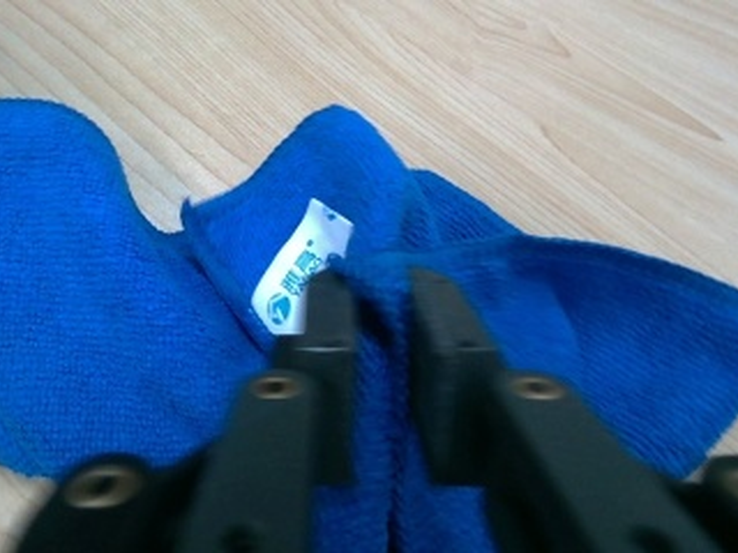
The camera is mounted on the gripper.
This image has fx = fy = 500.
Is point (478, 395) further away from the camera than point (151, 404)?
no

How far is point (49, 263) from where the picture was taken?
roughly 4.1 inches

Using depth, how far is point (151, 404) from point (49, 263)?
roughly 1.5 inches

